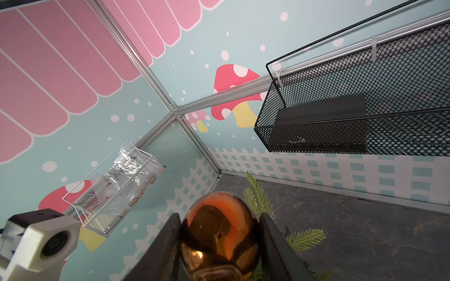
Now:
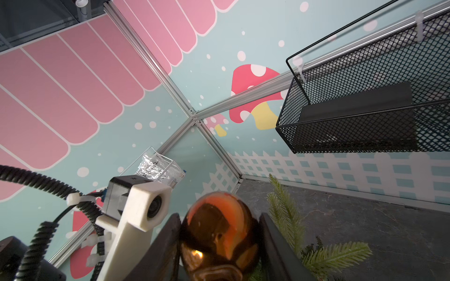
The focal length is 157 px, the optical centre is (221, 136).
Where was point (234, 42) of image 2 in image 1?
[218, 41]
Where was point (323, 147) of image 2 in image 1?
[294, 148]
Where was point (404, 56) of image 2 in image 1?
[362, 72]
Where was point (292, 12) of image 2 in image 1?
[273, 20]
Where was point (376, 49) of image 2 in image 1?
[341, 64]
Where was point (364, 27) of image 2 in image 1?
[333, 43]
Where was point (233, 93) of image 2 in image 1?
[216, 91]
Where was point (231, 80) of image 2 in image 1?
[214, 78]
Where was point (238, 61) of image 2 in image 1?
[222, 60]
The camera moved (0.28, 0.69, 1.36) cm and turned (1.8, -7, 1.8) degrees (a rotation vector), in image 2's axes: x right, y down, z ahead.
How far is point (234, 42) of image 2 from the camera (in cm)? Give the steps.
Same point in image 1: (218, 41)
Lens distortion: small, but non-square pixels can throw off triangulation
Depth ≈ 44.7 cm
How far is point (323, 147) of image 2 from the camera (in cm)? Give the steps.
Same point in image 1: (294, 148)
Lens distortion: small
With the camera's turn undone = (294, 148) rotated by (-1.8, 7, -1.8) degrees = (320, 151)
Parallax in y = 151 − 147 = 4 px, too small to triangulate
Depth ≈ 28.1 cm
